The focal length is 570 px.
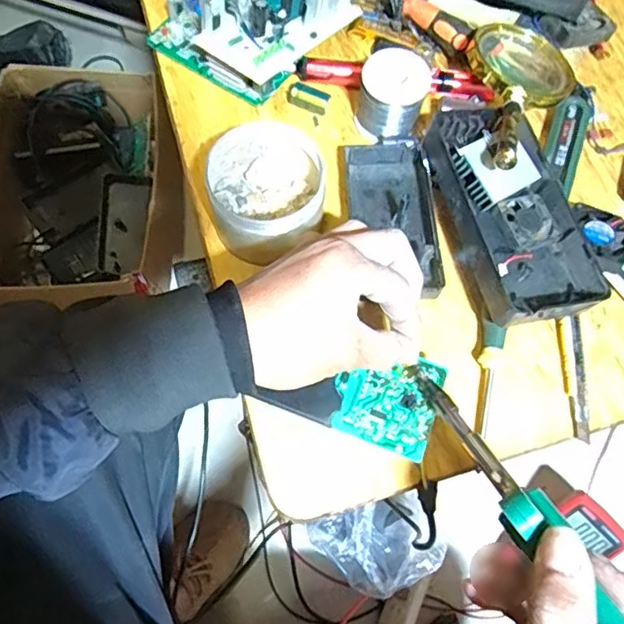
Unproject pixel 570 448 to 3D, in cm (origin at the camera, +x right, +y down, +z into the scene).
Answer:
(42.3, 22.4, 93.2)

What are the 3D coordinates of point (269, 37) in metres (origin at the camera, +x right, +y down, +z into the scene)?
(-0.035, -0.225, 0.467)

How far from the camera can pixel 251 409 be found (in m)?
0.395

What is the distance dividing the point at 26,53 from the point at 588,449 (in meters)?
1.212

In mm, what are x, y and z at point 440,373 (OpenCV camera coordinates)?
(84, 41, 373)

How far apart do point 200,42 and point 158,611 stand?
46.0cm

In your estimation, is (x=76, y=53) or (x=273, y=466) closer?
(x=273, y=466)

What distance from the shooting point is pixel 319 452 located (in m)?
0.392

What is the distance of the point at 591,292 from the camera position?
394 mm

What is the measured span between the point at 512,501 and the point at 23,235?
2.958 feet

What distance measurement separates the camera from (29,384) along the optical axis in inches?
10.08

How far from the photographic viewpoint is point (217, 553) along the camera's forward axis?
80.8 centimetres

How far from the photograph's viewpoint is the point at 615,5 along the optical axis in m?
0.537

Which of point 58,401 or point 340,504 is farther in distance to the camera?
point 340,504

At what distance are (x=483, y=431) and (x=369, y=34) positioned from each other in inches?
14.01

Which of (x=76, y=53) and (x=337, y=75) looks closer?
(x=337, y=75)

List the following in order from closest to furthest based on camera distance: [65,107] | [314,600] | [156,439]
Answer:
1. [156,439]
2. [314,600]
3. [65,107]

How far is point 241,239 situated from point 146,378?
0.146 meters

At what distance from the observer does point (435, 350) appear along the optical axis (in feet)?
1.333

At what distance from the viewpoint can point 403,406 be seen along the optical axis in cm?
36.2

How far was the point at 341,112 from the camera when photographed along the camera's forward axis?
0.486 metres

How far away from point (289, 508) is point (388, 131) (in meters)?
0.302

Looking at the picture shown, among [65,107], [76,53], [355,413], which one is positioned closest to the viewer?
[355,413]
